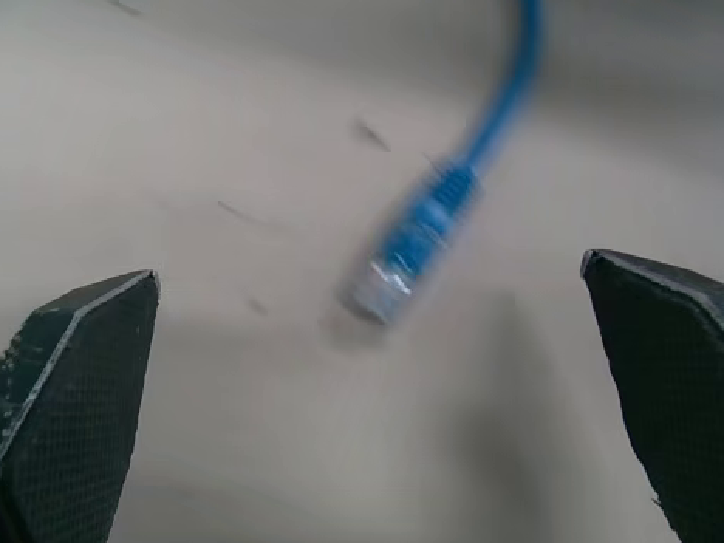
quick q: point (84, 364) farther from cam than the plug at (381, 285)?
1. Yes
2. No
2. No
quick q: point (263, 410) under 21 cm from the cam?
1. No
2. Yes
2. Yes
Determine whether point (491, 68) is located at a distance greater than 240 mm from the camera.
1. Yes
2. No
2. No
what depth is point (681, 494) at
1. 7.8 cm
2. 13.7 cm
1. 7.8 cm
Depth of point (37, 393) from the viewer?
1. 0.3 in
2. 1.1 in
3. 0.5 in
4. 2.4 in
4. 2.4 in
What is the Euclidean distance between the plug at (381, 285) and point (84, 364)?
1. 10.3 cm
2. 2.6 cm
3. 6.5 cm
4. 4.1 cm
3. 6.5 cm
